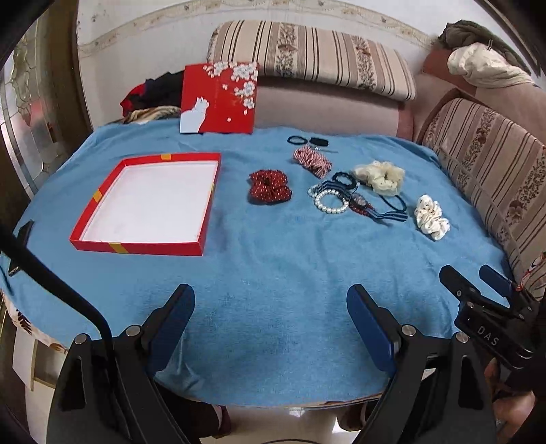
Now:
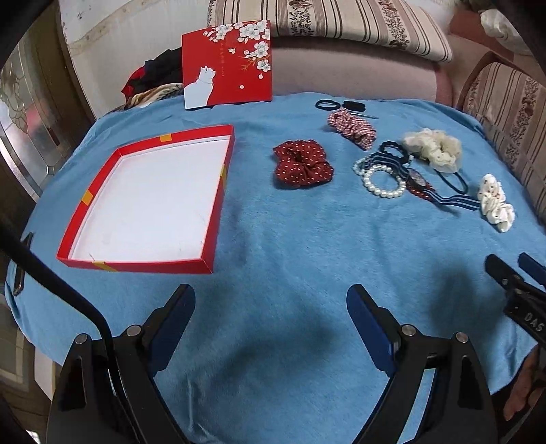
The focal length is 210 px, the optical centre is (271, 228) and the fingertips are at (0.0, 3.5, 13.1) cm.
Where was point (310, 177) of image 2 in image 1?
[274, 196]
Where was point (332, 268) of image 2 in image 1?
[285, 255]
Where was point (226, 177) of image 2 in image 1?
[214, 193]
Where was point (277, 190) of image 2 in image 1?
[250, 204]
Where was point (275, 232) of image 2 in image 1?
[247, 232]
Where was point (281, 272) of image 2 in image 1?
[251, 257]
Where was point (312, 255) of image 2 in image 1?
[272, 247]
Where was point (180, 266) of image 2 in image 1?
[180, 248]
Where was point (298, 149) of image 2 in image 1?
[267, 176]
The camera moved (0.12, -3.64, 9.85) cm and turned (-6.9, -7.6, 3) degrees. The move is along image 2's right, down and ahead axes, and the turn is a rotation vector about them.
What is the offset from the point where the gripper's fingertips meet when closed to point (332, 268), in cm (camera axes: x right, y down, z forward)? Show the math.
Same point in image 1: (285, 255)
Lens distortion: small
Without the rotation = (285, 255) rotated by (6.9, 7.6, -3) degrees = (314, 228)
Parallax in y = 228 - 268 = -40 px
Pixels from centre = 228 - 228 = 0 px
Depth = (focal length × move down - pixels from centre × move ahead) / parallax = (210 × (-3.64) - 0 × 9.85) / (-40) = (-764.4 - 0) / (-40) = -764.4 / (-40) = 19.1 cm
Right of the camera ≈ 5.8 cm
Down from the camera ≈ 3.8 cm
From the fingertips = (right, down, depth) - fingertips = (5.8, 3.8, 19.1) - (0.0, 3.5, 13.1) = (5.8, 0.3, 6.0) cm
Between the fingers? no
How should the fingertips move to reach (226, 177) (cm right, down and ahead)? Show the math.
Same point in image 1: (214, 193)
Lens distortion: too large to triangulate
Depth ≈ 27.5 cm
Right of the camera ≈ -6.1 cm
Down from the camera ≈ -6.9 cm
From the fingertips = (right, down, depth) - fingertips = (-6.1, -6.9, 27.5) - (0.0, 3.5, 13.1) = (-6.1, -10.4, 14.4) cm
Between the fingers? no
